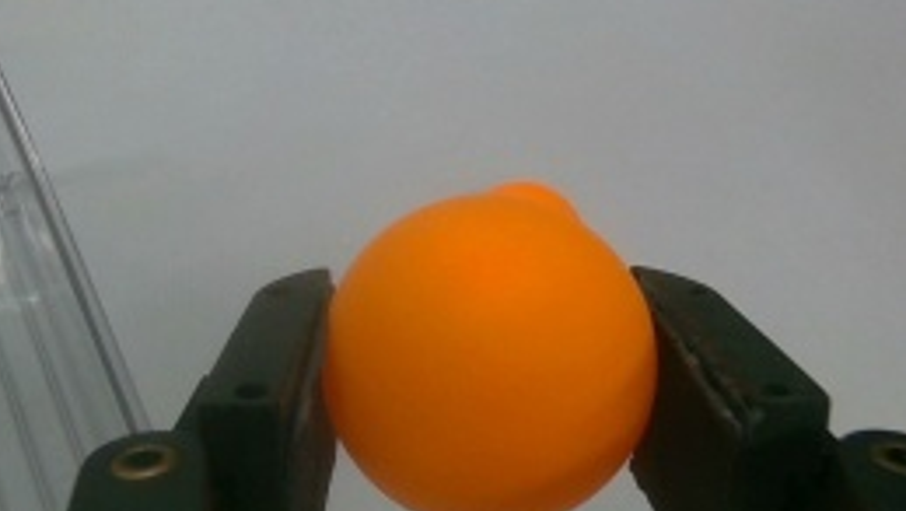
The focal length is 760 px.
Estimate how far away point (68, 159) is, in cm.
23.9
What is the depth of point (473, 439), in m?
0.070
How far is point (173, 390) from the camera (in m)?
0.203
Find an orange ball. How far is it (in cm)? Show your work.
Location: (491, 358)
Edges: (375, 239), (604, 485)
Apparent size = √((604 − 375)² + (485 − 239)²) = 336 px
Actual size ≈ 3.3 cm
Distance from the camera = focal length × actual size ÷ apparent size = 760 × 3.3 ÷ 336 = 7.5 cm
